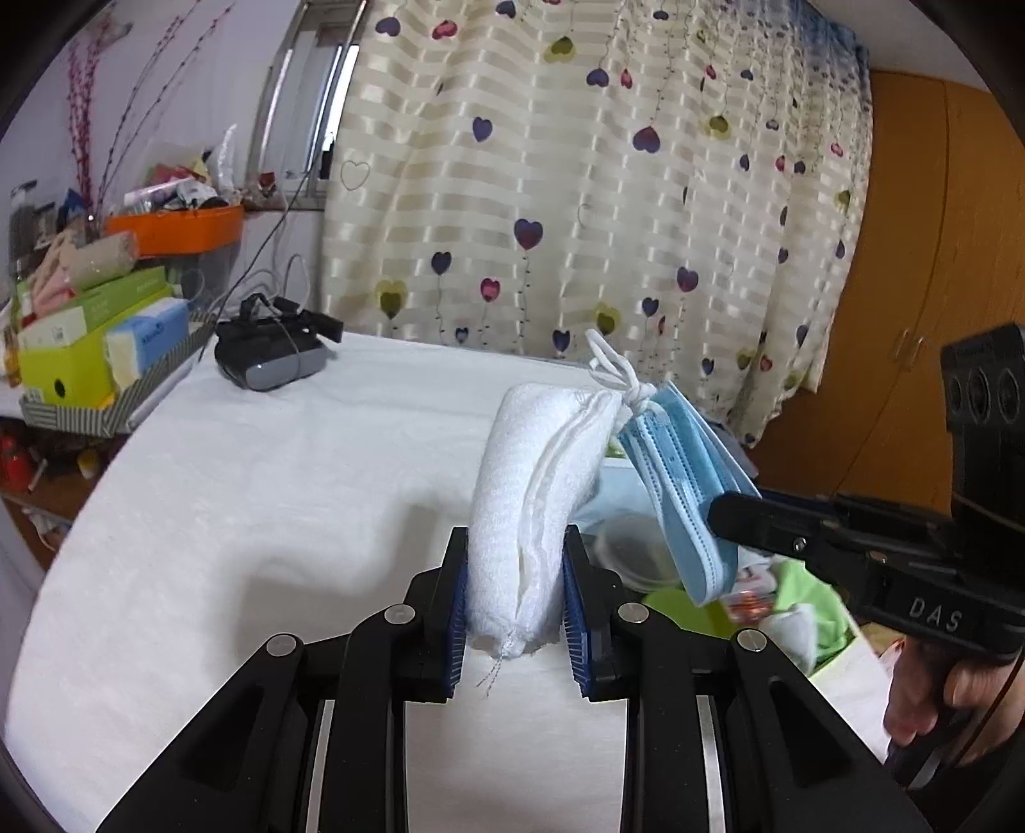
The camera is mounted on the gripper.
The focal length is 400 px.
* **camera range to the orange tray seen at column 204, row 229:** 45.3 centimeters
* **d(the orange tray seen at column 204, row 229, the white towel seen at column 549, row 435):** 72.2 centimeters
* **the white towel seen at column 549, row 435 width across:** 2.8 centimeters
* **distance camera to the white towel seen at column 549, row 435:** 13.0 centimeters
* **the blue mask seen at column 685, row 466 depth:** 14.5 centimeters
